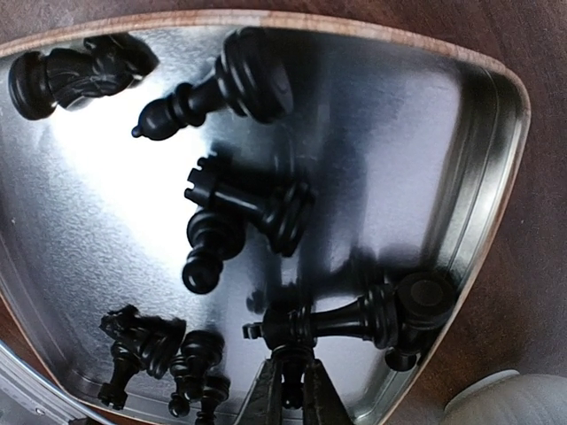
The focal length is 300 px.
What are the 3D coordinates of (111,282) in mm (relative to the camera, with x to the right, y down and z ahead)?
(-62, 25, 91)

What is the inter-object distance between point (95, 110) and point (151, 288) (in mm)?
59

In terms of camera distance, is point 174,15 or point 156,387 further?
point 156,387

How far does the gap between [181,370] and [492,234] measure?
0.108 metres

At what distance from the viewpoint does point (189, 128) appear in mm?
68

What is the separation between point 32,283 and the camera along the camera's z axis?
9.3 centimetres

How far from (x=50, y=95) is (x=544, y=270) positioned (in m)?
0.174

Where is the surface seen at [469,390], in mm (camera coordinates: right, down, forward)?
(103, 102, 127)

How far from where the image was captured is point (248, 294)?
92 millimetres

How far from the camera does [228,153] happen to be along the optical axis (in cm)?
7.1

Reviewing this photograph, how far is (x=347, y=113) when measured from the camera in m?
0.067

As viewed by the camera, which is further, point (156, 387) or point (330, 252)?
point (156, 387)

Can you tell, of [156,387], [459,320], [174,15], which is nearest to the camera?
[174,15]

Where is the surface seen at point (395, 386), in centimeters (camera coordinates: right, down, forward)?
(4.4, 7.2, 10.4)

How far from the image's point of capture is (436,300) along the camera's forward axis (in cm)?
7.5

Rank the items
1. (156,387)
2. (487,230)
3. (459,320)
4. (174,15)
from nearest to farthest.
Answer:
1. (174,15)
2. (487,230)
3. (459,320)
4. (156,387)

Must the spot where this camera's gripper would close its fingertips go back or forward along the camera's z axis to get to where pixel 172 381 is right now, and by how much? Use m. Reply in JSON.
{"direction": "forward", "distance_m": 0.026}

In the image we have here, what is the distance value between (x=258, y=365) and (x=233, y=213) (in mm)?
72

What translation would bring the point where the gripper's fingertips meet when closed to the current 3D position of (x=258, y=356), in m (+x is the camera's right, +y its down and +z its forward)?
(-0.013, 0.002, 0.015)

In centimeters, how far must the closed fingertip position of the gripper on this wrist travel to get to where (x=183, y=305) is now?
4.3

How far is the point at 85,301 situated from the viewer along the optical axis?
0.096m

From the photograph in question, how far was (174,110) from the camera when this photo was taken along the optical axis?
0.057 meters

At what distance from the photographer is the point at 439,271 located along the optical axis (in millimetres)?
84

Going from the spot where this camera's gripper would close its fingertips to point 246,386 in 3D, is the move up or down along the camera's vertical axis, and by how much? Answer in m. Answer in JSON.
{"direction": "down", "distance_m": 0.025}

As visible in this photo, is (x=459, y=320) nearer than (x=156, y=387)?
Yes

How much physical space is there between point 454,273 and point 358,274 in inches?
1.16

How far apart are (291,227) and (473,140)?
2.12 inches
